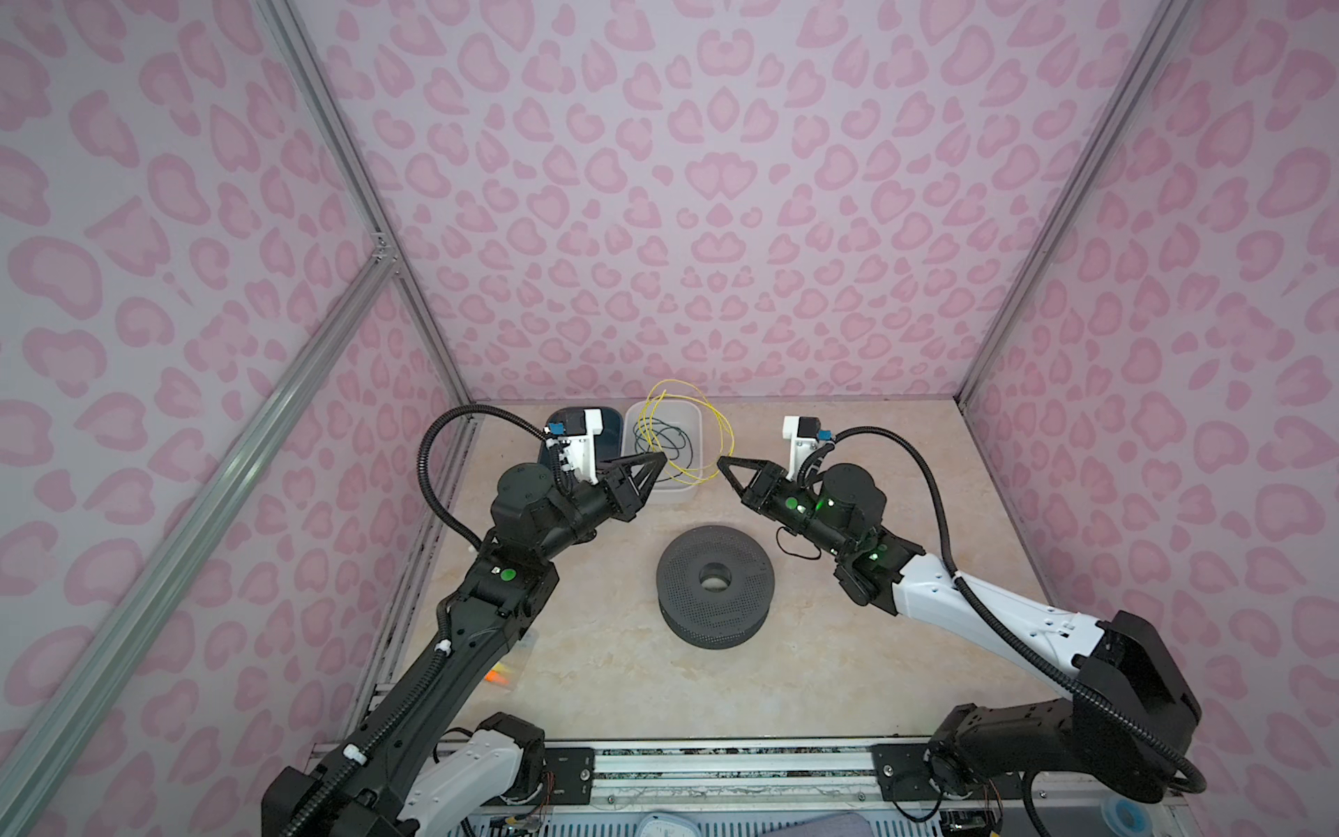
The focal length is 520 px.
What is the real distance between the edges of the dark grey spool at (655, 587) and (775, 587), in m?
0.201
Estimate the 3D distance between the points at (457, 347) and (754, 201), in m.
0.701
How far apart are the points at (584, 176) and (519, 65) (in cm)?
17.2
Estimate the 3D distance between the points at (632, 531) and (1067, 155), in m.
0.987
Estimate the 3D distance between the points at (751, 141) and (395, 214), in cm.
62.9
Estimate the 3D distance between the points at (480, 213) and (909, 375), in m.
0.969
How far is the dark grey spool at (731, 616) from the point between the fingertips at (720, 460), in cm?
27.1
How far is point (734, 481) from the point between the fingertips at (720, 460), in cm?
4.4
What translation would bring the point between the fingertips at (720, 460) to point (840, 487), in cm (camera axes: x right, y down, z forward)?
12.5, 2.6, -15.7
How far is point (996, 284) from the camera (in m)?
1.041
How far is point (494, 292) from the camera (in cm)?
104.1
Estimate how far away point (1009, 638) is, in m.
0.457
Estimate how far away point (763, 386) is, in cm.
124.5
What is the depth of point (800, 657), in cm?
85.9
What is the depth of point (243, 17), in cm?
66.6
